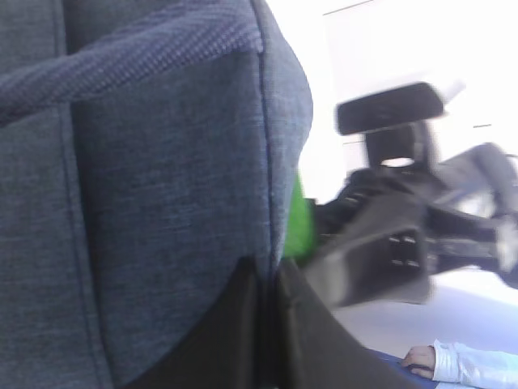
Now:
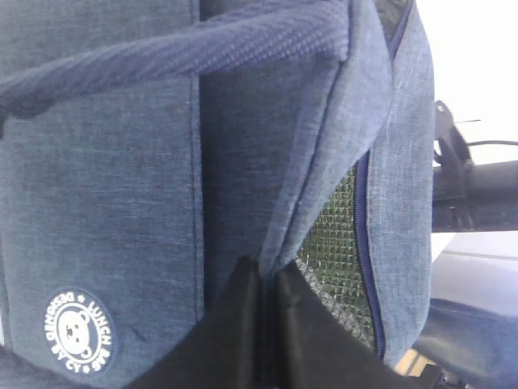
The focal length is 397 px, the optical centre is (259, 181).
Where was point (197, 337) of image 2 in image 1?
on the gripper
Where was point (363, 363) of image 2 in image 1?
on the gripper
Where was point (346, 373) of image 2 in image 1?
on the gripper
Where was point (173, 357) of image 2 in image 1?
on the gripper
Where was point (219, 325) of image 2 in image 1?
on the gripper
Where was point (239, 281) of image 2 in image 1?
on the gripper
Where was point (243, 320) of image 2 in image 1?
on the gripper
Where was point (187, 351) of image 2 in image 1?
on the gripper
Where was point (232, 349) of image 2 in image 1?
on the gripper
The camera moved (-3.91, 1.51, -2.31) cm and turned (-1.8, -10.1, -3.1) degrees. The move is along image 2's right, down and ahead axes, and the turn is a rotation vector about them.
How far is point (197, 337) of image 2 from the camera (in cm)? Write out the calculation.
Match in image 1: it moves with the camera, so can't triangulate
Depth ≈ 7.7 cm
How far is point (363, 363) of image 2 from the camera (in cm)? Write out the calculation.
Match in image 1: it moves with the camera, so can't triangulate
Depth ≈ 6.8 cm
